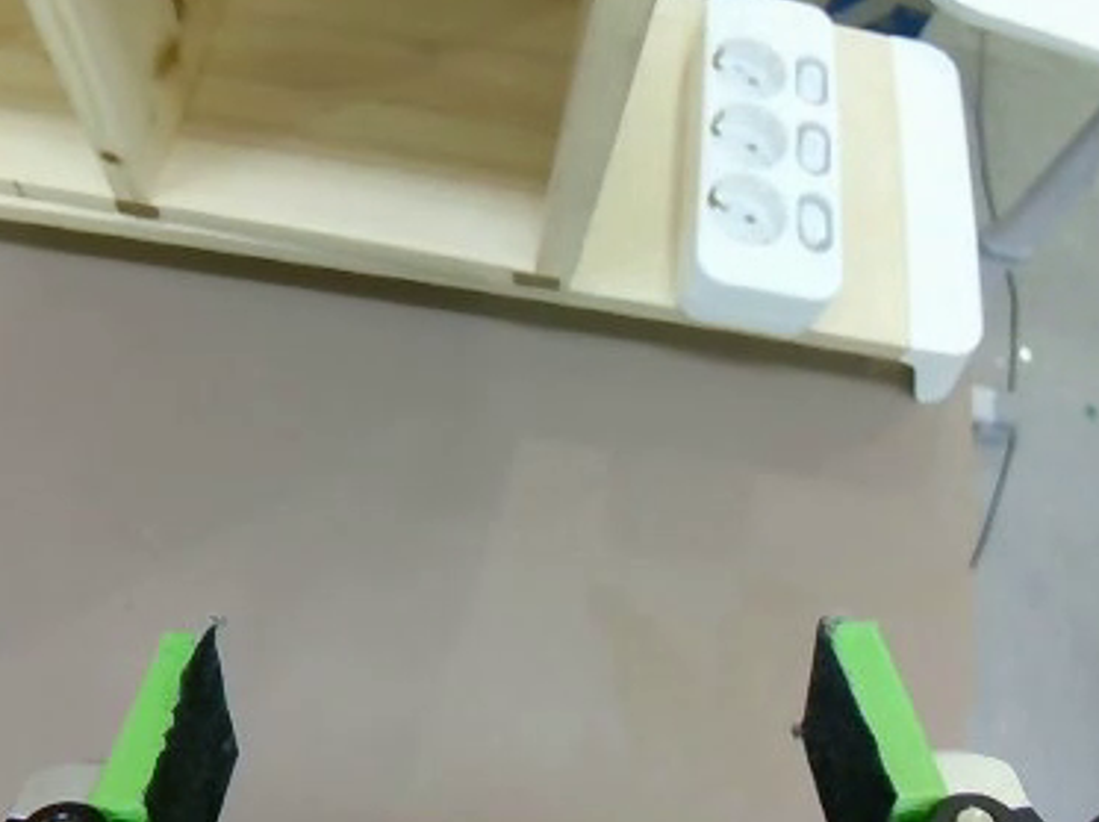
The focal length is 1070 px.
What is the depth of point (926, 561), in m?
0.504
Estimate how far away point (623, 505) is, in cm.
50.6
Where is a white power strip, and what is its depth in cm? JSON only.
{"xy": [761, 260], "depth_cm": 45.8}
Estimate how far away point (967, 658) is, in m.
0.485
